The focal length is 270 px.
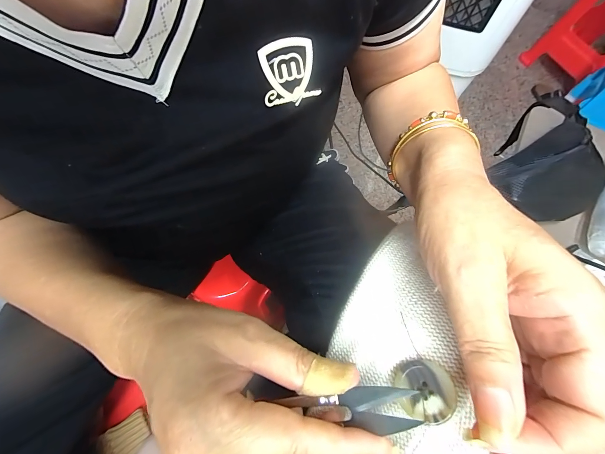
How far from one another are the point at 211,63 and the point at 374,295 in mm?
166

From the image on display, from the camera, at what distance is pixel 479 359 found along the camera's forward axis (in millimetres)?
109

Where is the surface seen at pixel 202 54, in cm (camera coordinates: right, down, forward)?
(-5.6, -9.6, 15.3)

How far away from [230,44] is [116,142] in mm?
89

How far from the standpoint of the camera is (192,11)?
0.439ft

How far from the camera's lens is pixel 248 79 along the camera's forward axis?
17.0cm

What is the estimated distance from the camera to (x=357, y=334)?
0.517 ft

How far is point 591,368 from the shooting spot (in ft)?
0.308

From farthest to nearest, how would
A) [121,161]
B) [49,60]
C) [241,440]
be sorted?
[121,161], [49,60], [241,440]

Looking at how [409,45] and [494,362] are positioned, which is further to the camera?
[409,45]

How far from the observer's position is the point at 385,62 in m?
0.239

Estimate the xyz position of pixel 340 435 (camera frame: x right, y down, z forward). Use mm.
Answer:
(16, 89, 116)

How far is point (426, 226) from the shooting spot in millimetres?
136

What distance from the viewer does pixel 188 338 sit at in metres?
0.131

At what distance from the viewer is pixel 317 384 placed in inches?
5.10

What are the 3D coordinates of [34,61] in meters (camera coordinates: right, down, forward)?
(-0.129, -0.079, 0.131)

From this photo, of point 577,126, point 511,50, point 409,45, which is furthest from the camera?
point 511,50

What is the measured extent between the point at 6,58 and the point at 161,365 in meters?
0.159

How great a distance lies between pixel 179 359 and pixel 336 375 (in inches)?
2.88

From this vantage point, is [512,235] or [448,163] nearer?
[512,235]

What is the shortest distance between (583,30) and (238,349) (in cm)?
213.5

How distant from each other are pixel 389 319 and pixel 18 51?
0.225m

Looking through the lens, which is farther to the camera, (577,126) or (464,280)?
(577,126)
